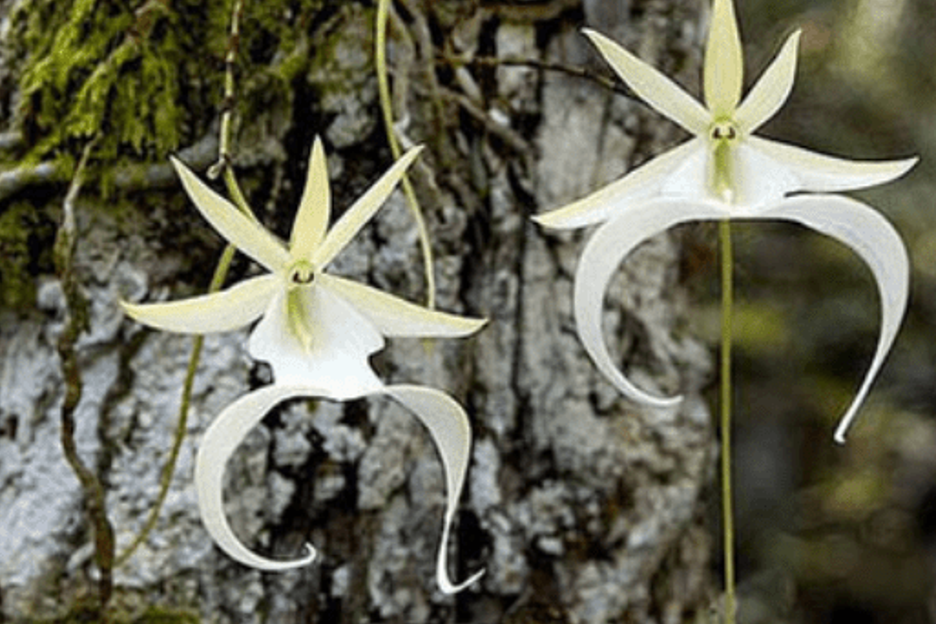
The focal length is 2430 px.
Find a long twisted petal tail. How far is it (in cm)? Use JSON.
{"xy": [871, 252], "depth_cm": 60.1}
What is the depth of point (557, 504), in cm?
77.0
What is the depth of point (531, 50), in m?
0.774
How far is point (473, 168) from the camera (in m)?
0.765
